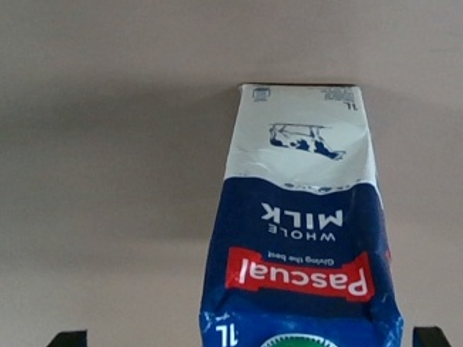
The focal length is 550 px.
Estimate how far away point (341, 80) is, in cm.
34.6
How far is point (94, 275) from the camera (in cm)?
41.0
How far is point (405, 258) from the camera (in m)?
0.406
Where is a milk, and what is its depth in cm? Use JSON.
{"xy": [300, 306], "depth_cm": 18.9}
